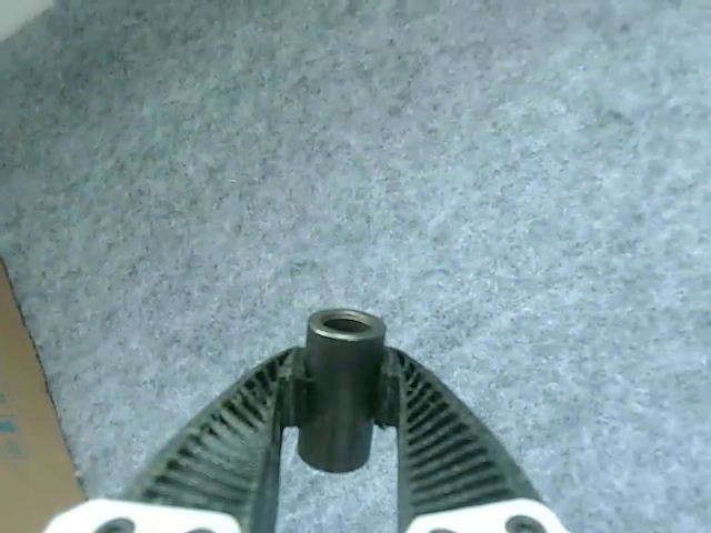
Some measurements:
[request] camera to the surface at (551, 161) distance pls
[m]
[reply] It's 0.194 m away.
[request] The surface at (438, 366) to the sleeve at pixel (342, 405), how far? [m]
[reply] That's roughly 0.075 m.
[request] How far into the scene is the surface at (360, 149), counting from the camera? [m]
[reply] 0.219 m.
[request] Out of the surface at (499, 130) and the sleeve at pixel (342, 405), which one is the farther away?
[reply] The surface at (499, 130) is farther.
[request] What's farther from the viewpoint: the surface at (18, 220) or the surface at (450, 58)?
[reply] It would be the surface at (18, 220).
[request] Depth to the surface at (438, 366), please. [m]
[reply] Its depth is about 0.185 m.
